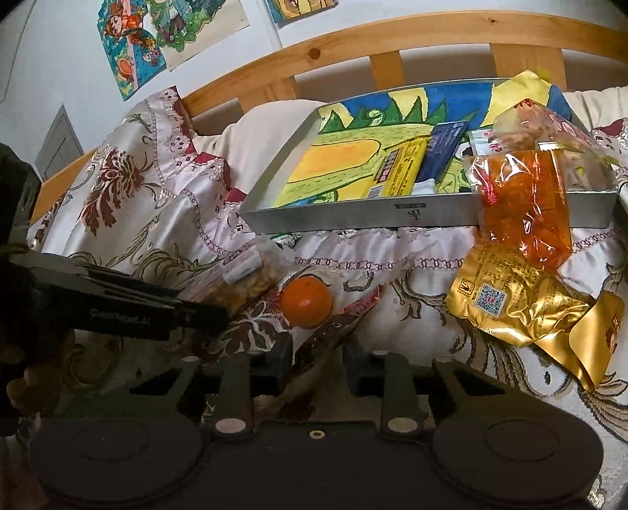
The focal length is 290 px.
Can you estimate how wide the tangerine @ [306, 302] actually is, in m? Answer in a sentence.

To fit around the tangerine @ [306, 302], the fingers should spread 0.035 meters.

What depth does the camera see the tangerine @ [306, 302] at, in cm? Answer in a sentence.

The tangerine @ [306, 302] lies at roughly 18.5 centimeters from the camera.

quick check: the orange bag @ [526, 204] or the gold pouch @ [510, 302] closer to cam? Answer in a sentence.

For the orange bag @ [526, 204] versus the gold pouch @ [510, 302], closer to the camera is the gold pouch.

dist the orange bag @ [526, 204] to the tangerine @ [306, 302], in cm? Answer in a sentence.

The straight-line distance between the orange bag @ [526, 204] and the tangerine @ [306, 302] is 15.3 centimeters.

